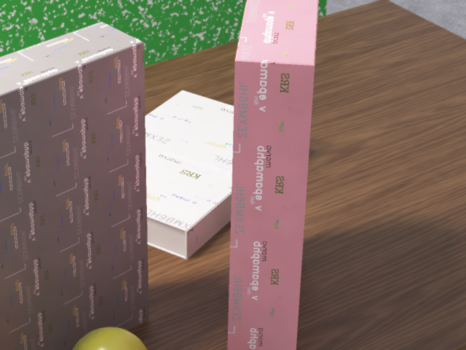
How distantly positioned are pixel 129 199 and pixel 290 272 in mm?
156

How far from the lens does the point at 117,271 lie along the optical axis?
986 millimetres

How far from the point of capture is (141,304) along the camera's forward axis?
3.367ft

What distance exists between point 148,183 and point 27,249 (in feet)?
0.941

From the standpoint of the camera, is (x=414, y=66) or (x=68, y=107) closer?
(x=68, y=107)

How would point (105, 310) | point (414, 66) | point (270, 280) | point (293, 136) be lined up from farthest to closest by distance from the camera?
point (414, 66), point (105, 310), point (270, 280), point (293, 136)

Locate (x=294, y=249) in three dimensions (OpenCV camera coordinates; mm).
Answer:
(46, 56, 879)

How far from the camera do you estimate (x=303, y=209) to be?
0.860 metres

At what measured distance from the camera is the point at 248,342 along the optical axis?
929 mm

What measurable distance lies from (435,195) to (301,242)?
1.273 ft

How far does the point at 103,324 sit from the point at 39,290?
91mm

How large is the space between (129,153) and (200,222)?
0.201 meters

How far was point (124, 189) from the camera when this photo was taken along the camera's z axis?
37.45 inches

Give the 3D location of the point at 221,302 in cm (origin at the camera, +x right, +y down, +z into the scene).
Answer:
(-1.0, 11.6, 106.5)

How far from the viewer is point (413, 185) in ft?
4.080

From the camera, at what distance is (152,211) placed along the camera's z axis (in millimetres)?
1130

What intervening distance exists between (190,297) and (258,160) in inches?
10.46

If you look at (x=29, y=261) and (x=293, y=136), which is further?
(x=29, y=261)

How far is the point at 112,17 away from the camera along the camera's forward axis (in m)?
1.580

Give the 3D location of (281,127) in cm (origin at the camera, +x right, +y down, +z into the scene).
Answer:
(3.4, -3.4, 82.6)

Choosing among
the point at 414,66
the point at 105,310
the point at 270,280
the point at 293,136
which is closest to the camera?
the point at 293,136

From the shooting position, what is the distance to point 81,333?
0.984 metres
